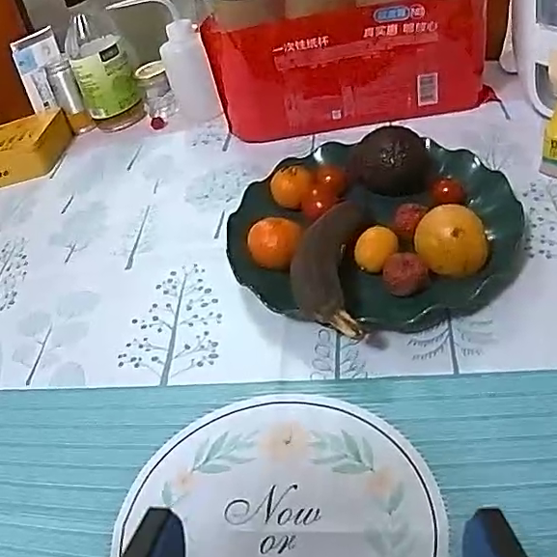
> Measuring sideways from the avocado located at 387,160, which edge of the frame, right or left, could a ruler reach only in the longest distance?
Left
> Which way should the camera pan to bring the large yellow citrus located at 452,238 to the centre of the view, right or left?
Right
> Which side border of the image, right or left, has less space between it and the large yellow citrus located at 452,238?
Right
